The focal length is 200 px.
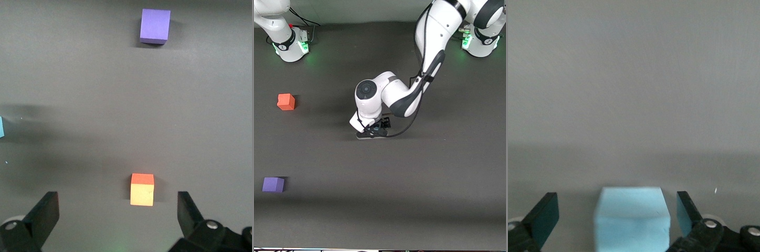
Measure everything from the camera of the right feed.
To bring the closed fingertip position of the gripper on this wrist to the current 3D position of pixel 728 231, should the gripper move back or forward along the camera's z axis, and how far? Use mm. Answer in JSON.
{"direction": "back", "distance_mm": 58}

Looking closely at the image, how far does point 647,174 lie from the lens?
0.221 meters

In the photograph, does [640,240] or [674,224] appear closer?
[640,240]

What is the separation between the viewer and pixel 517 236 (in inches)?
3.69

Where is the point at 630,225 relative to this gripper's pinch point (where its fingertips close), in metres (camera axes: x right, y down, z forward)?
(0.010, 0.018, 0.002)

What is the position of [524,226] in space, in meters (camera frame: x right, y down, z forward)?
(-0.059, 0.054, 0.107)

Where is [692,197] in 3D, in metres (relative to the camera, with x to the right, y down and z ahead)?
(0.064, 0.079, 0.224)

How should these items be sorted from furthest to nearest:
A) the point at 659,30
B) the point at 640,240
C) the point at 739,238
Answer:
the point at 659,30 → the point at 640,240 → the point at 739,238

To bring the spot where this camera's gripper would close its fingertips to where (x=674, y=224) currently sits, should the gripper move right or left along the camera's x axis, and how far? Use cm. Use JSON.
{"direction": "right", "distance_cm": 5.9}

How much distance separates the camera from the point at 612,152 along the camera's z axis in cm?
21.8

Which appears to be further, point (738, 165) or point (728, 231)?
point (738, 165)

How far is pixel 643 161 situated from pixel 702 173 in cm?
6.6

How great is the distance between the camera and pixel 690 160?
0.220m

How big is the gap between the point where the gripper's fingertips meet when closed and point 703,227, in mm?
78

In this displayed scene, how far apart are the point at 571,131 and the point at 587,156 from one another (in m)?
0.032

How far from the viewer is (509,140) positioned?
0.704 ft

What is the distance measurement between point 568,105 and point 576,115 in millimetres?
13

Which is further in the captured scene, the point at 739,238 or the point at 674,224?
the point at 674,224

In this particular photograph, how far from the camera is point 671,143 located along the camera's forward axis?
21.8 cm

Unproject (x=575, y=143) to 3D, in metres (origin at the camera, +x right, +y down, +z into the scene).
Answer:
(-0.063, 0.018, 0.216)

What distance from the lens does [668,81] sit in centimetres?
21.3

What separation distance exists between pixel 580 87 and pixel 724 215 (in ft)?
0.692

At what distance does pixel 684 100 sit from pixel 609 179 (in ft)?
0.382

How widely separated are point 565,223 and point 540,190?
0.153ft

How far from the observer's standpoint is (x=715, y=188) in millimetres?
224

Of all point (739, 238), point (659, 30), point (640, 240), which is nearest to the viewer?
point (739, 238)

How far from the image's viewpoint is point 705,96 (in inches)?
8.47
